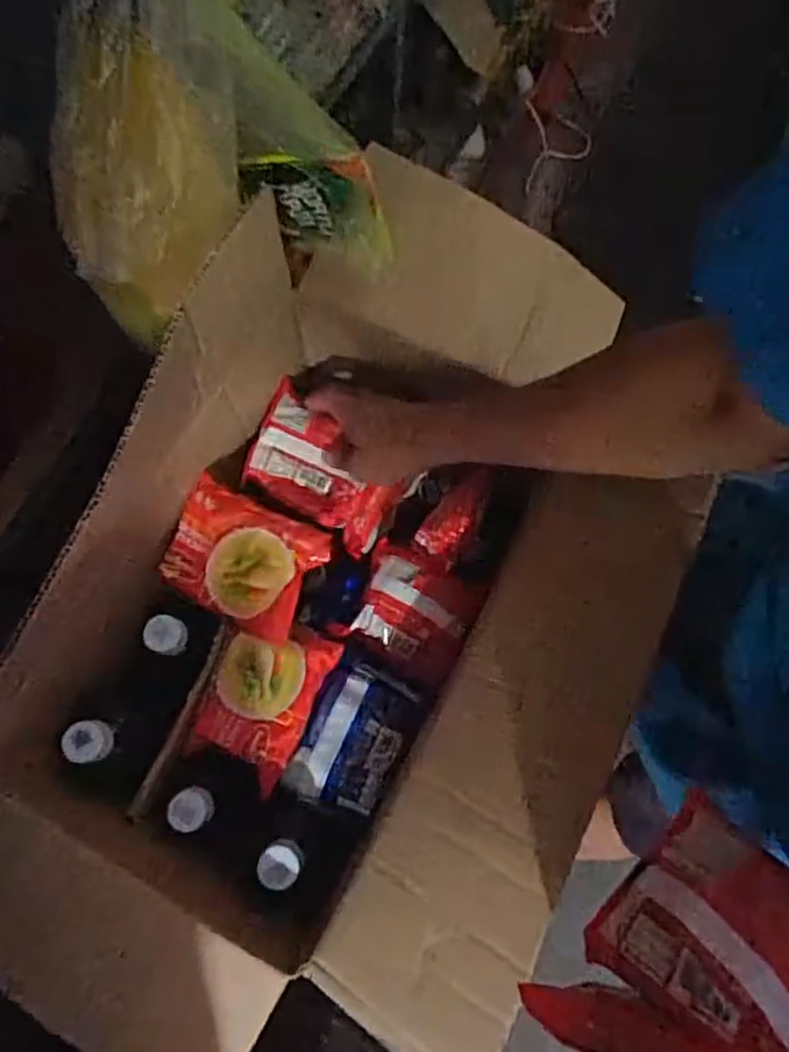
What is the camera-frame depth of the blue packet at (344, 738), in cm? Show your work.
Edge pixels: (380, 671), (314, 805)
Physical size across the line of sight ≈ 11.9 cm
Size in the image = √((380 - 314)² + (805 - 671)²) = 149 px
Focal length ≈ 740 px
Depth = focal length × physical size / size in the image = 740 × 11.9 / 149 = 59.1 cm
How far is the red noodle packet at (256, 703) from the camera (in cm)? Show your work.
Edge pixels: (336, 641), (261, 797)
Physical size across the line of sight ≈ 13.9 cm
Size in the image = √((336 - 261)² + (797 - 641)²) = 173 px
Depth = focal length × physical size / size in the image = 740 × 13.9 / 173 = 59.5 cm
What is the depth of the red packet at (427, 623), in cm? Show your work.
Edge pixels: (370, 560), (478, 614)
Physical size across the line of sight ≈ 10.5 cm
Size in the image = √((478 - 370)² + (614 - 560)²) = 121 px
Depth = focal length × physical size / size in the image = 740 × 10.5 / 121 = 64.2 cm
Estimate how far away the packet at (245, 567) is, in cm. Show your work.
Edge pixels: (189, 493), (325, 564)
Physical size across the line of sight ≈ 12.9 cm
Size in the image = √((325 - 189)² + (564 - 493)²) = 153 px
Depth = focal length × physical size / size in the image = 740 × 12.9 / 153 = 62.4 cm
